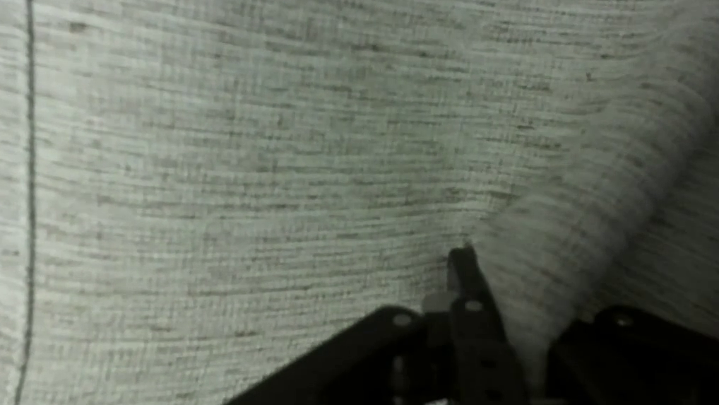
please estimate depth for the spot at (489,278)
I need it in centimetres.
14.0 centimetres

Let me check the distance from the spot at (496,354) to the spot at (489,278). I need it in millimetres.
43 millimetres

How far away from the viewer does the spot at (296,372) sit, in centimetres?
10.1 centimetres

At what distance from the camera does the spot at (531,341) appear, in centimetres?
11.3 centimetres

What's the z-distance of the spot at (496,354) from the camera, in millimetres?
99 millimetres

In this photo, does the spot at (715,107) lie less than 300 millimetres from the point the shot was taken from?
yes

